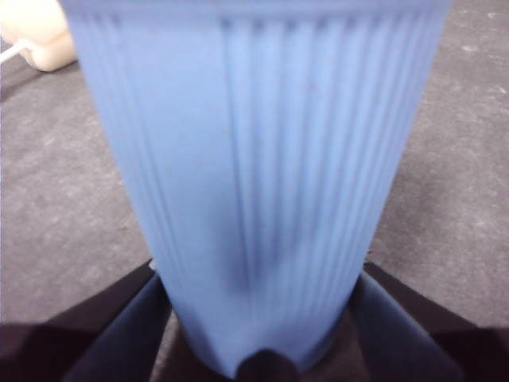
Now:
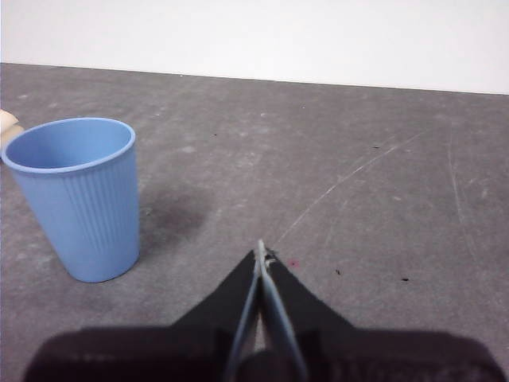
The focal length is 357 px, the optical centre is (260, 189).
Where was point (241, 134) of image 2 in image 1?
[458, 52]
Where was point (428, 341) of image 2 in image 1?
on the gripper
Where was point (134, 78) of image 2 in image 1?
out of view
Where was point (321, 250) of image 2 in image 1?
out of view
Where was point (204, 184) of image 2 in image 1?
[418, 148]
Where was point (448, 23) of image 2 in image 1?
out of view
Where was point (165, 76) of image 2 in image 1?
out of view
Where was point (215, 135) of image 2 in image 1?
hidden
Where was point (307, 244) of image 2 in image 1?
out of view
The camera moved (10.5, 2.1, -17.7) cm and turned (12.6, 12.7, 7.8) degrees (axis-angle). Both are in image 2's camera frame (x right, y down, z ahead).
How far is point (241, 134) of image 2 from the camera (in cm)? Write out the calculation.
Same point in image 1: (458, 52)
Lens distortion: small
Without the rotation = (458, 52) rotated by (-12.6, -12.7, -7.8) degrees = (344, 127)
Parallax in x = 344 - 241 = 103 px
Pixels from centre = 344 - 260 = 84 px
Depth = (focal length · move right - pixels from centre · move ahead) / parallax = (357 · 10.5 - 84 · (-17.7)) / 103 = (3748.5 - (-1486.8)) / 103 = 5235.3 / 103 = 50.8 cm
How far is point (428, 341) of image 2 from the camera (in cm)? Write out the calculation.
Same point in image 1: it moves with the camera, so can't triangulate
Depth ≈ 5.6 cm
